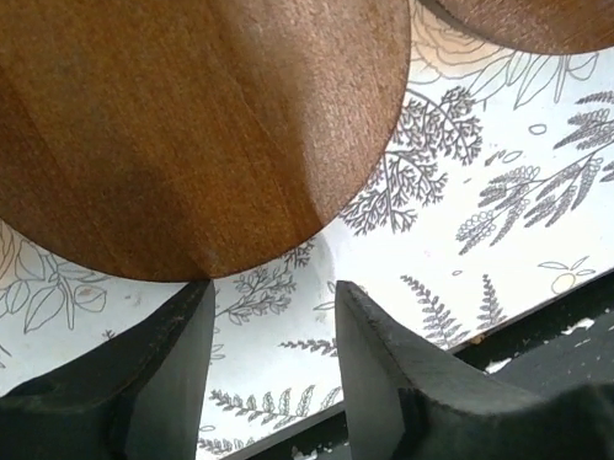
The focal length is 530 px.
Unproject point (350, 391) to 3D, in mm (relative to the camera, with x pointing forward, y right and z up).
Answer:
(117, 9, -36)

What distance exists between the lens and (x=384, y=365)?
0.283ft

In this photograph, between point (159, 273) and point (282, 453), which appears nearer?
point (159, 273)

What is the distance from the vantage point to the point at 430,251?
16.5cm

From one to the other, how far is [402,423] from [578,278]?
0.141 meters

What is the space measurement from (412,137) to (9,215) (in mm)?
105

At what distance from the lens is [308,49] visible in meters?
0.119

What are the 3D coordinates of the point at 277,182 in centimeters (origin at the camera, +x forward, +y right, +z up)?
(13.1, -0.8, 1.2)

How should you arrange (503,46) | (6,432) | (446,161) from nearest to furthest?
(6,432) → (503,46) → (446,161)

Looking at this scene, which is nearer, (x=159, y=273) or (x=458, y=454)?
(x=458, y=454)

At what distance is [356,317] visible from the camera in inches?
4.42

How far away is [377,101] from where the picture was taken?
0.128 metres

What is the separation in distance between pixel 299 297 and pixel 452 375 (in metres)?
0.083

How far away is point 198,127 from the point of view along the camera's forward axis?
4.76 inches

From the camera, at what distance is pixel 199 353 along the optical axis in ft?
0.385

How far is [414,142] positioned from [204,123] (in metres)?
0.059

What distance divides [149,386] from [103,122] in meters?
0.067

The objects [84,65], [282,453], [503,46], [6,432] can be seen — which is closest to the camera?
[6,432]

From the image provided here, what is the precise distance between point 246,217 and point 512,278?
0.311 feet

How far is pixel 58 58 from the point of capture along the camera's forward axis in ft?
0.354

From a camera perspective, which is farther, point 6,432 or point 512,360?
point 512,360

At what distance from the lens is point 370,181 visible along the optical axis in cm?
15.0

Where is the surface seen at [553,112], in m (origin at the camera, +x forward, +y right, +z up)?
(0.153, 0.070, 0.033)
